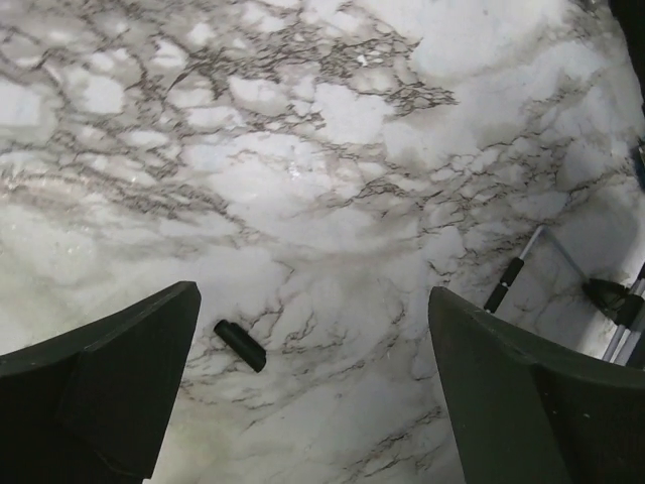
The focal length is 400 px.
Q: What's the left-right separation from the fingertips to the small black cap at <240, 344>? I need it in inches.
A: Around 1.9in to the left.
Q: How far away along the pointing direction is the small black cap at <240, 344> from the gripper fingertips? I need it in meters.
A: It's 0.034m.
